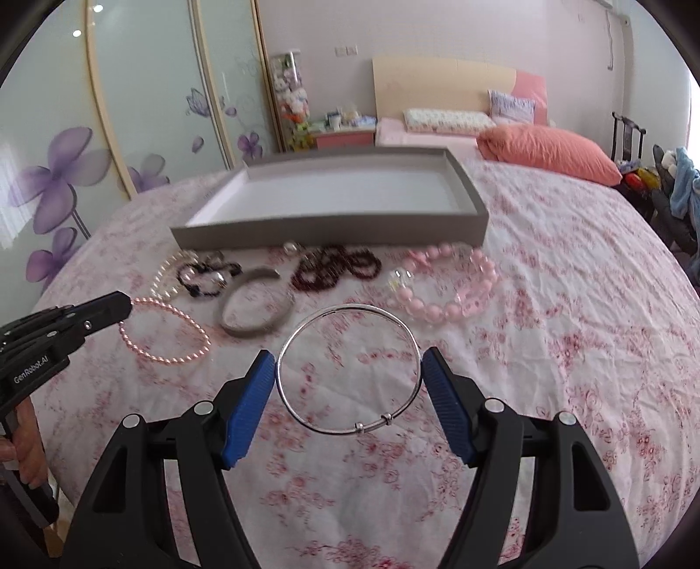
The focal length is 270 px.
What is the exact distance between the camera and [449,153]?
329 mm

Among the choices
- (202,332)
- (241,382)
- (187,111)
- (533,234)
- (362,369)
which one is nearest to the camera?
(241,382)

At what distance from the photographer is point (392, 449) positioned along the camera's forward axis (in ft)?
0.385

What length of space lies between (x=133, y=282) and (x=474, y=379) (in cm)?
35.2

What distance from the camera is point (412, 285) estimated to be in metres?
0.198

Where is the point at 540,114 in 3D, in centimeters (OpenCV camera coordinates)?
(158.5, -141.6, 148.3)

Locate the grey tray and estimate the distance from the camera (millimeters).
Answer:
(333, 227), 226 millimeters

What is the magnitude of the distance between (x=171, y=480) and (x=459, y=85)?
2.407 m

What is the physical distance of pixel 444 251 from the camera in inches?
8.49

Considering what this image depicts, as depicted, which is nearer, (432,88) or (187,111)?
(187,111)

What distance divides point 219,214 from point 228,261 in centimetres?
11.8

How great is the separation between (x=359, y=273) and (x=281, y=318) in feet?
0.227

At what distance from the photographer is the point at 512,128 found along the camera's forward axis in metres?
0.950

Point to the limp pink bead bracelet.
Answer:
[164, 332]

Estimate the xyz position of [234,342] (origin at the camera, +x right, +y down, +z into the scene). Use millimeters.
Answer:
(-82, 41, 177)

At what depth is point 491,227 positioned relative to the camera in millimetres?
242

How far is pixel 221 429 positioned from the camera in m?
0.063

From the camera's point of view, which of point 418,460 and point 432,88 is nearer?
point 418,460

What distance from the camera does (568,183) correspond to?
327 millimetres
